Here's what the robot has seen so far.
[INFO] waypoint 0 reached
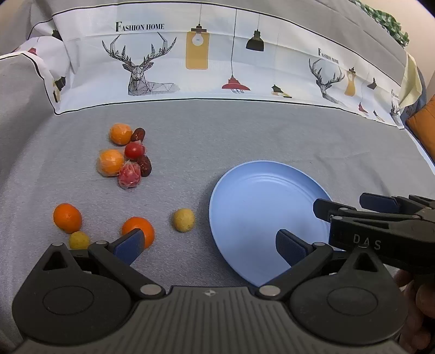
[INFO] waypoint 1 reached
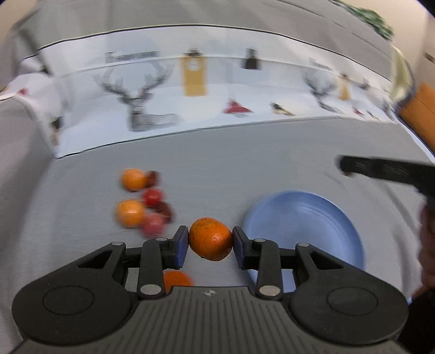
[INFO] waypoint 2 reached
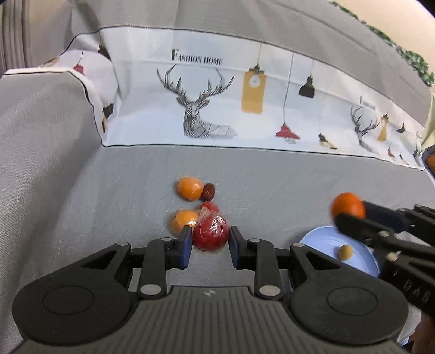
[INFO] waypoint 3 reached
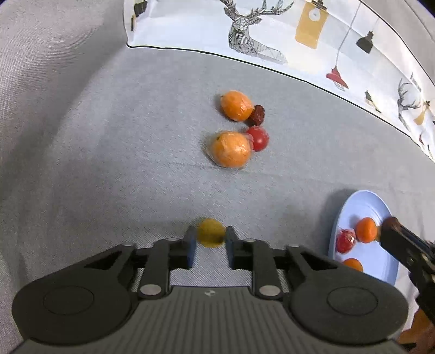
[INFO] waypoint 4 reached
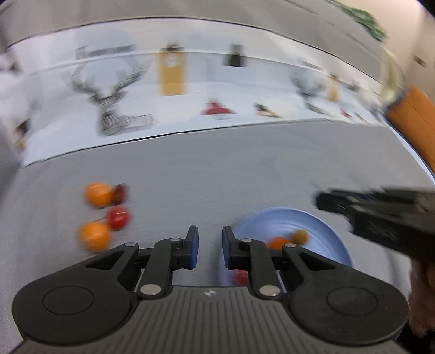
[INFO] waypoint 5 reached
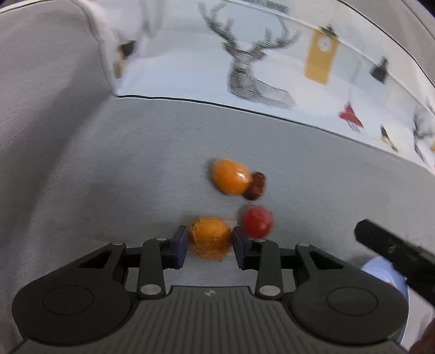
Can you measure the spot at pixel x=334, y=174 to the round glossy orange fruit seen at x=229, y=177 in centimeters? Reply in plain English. The distance of the spot at pixel x=334, y=174 from the round glossy orange fruit seen at x=229, y=177 is about 18.0 cm.
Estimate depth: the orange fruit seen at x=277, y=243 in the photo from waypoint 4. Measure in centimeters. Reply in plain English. The distance from the camera to the orange fruit seen at x=277, y=243 in the photo from waypoint 4 comes out to 24.0 cm.
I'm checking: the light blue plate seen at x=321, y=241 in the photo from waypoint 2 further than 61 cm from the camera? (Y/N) N.
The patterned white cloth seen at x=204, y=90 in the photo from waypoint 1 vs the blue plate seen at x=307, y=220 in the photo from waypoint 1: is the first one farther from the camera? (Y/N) Y.
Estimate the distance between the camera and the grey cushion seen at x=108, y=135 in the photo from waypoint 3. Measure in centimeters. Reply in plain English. The image puts the grey cushion seen at x=108, y=135 in the photo from waypoint 3 at a depth of 20.3 cm.
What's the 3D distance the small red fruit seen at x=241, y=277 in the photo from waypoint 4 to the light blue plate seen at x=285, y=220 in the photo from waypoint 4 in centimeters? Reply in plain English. The Euclidean distance from the small red fruit seen at x=241, y=277 in the photo from waypoint 4 to the light blue plate seen at x=285, y=220 in the photo from waypoint 4 measures 11.7 cm.
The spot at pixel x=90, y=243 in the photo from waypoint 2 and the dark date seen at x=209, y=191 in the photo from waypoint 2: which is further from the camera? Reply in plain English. For the spot at pixel x=90, y=243 in the photo from waypoint 2 versus the dark date seen at x=209, y=191 in the photo from waypoint 2, the deeper object is the dark date seen at x=209, y=191 in the photo from waypoint 2.
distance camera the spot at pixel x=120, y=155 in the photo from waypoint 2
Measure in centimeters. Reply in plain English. Seen from the camera, the spot at pixel x=120, y=155 in the photo from waypoint 2 lies at a depth of 35.9 cm.
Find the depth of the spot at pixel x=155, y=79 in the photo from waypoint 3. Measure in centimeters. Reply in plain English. Relative to the camera, the spot at pixel x=155, y=79 in the photo from waypoint 3 sits at a depth of 24.3 cm.
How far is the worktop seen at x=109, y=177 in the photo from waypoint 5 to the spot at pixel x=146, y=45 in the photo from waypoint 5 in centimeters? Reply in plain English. A straight line from the worktop seen at x=109, y=177 in the photo from waypoint 5 to the spot at pixel x=146, y=45 in the photo from waypoint 5 would be 24.4 cm long.
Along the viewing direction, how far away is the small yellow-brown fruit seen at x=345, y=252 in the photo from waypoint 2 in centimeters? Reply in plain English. The distance from the camera to the small yellow-brown fruit seen at x=345, y=252 in the photo from waypoint 2 comes out to 27.2 cm.
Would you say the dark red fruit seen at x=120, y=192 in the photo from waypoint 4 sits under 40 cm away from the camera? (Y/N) Y.
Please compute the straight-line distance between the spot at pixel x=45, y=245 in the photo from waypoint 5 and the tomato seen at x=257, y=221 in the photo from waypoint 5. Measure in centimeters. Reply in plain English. The 3D distance between the spot at pixel x=45, y=245 in the photo from waypoint 5 and the tomato seen at x=257, y=221 in the photo from waypoint 5 comes to 22.0 cm.
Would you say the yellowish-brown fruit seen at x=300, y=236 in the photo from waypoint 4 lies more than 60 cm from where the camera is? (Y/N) N.
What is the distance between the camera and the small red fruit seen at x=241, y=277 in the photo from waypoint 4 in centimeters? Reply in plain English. The small red fruit seen at x=241, y=277 in the photo from waypoint 4 lies at roughly 20.8 cm from the camera.
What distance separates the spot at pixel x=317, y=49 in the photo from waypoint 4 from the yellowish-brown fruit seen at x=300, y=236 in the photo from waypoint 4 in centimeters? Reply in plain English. Going straight from the spot at pixel x=317, y=49 in the photo from waypoint 4 to the yellowish-brown fruit seen at x=300, y=236 in the photo from waypoint 4 covers 62.6 cm.
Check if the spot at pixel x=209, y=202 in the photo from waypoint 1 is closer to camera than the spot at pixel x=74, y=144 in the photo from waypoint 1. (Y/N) Y.
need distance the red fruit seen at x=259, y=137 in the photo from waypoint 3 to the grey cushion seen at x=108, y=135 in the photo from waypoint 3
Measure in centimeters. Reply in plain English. In the real scene, the red fruit seen at x=259, y=137 in the photo from waypoint 3 and the grey cushion seen at x=108, y=135 in the photo from waypoint 3 are separated by 17.1 cm, point to point.
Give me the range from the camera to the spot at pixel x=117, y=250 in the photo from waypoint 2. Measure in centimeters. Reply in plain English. Relative to the camera, the spot at pixel x=117, y=250 in the photo from waypoint 2 sits at a depth of 8.8 cm.
